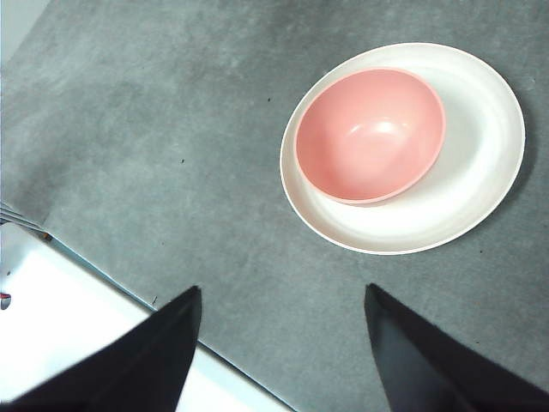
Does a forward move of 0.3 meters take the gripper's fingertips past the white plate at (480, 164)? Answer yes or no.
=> yes
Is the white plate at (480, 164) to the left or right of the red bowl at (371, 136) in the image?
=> right
